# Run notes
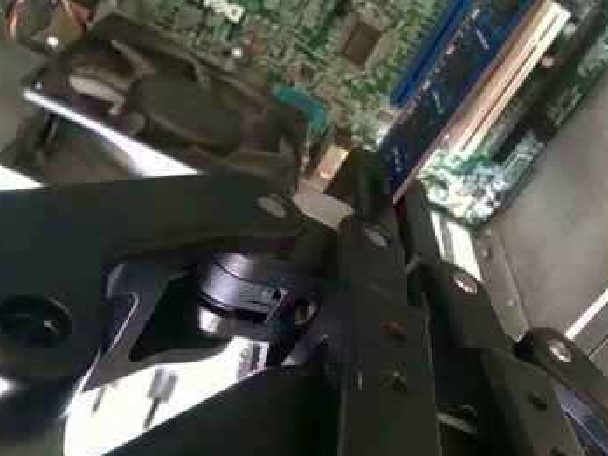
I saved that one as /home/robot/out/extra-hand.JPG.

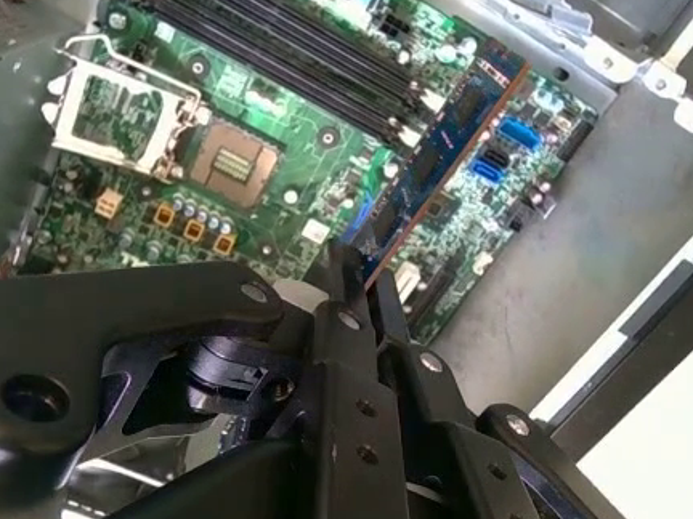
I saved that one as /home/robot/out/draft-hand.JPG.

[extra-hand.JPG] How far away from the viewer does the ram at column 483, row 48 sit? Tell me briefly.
The camera is 13.9 centimetres from the ram at column 483, row 48.

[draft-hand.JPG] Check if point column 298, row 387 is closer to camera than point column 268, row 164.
Yep

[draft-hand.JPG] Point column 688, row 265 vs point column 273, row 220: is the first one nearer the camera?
Yep

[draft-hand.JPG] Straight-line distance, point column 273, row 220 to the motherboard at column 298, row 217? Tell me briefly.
Roughly 1.4 centimetres.

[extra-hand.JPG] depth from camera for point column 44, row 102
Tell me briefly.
Around 21.0 centimetres.

